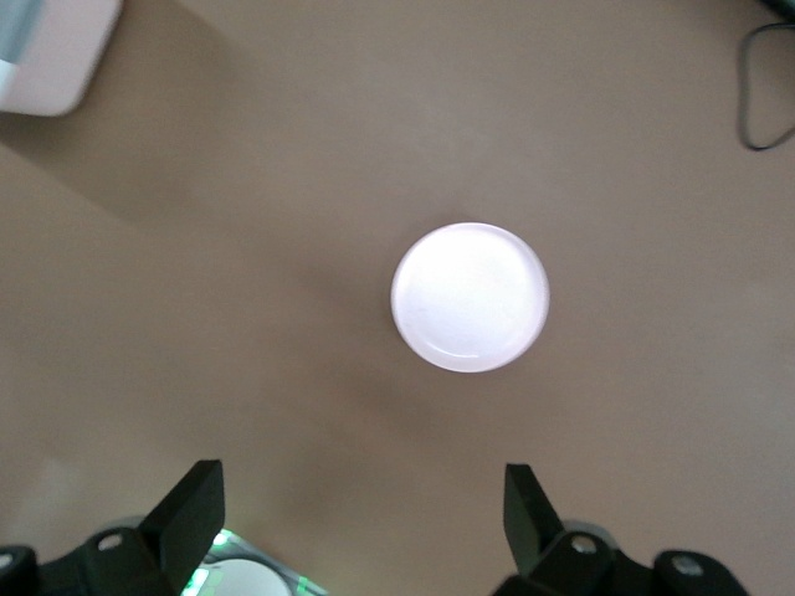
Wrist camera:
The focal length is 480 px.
the white plate at 470,288, width
(A) 0.091 metres (B) 0.190 metres
-> B
